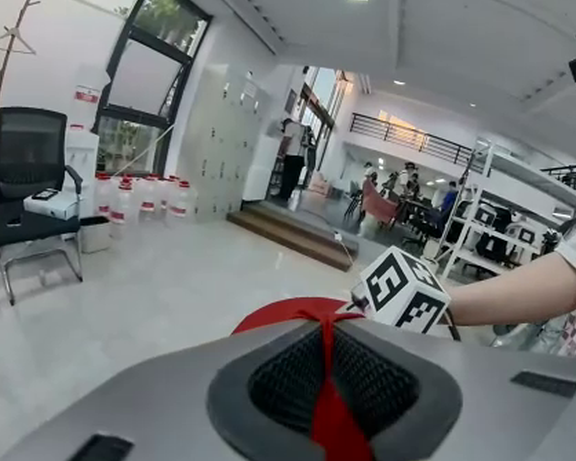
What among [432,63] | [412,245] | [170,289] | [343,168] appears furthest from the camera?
[343,168]

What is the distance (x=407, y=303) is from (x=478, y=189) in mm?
2312

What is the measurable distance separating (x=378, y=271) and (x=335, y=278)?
196.7cm

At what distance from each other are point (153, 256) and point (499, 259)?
4102mm

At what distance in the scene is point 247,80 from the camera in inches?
83.64

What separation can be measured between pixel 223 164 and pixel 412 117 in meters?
4.97

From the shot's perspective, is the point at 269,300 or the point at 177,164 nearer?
the point at 269,300

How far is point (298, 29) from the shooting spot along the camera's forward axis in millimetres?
2174

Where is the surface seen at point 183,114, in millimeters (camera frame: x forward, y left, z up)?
(2203, 1275, 1345)

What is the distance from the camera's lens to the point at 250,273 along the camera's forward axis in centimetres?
182.3

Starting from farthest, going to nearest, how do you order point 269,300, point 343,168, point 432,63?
point 343,168 → point 432,63 → point 269,300

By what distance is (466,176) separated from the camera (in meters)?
1.98

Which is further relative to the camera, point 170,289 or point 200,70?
point 200,70

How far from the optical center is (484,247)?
2214 mm

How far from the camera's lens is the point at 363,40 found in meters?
1.95

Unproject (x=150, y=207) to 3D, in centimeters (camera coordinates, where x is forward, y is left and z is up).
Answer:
(201.4, 142.6, 22.9)

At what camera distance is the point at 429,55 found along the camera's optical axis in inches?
66.14

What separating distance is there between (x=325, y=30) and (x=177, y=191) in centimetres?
271.3

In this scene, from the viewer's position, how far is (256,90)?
91.11 inches

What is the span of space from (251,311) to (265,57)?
11.273ft

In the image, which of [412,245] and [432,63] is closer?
[432,63]

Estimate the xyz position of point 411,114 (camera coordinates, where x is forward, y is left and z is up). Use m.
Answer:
(4.393, -3.167, 3.094)

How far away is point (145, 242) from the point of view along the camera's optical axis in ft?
5.67
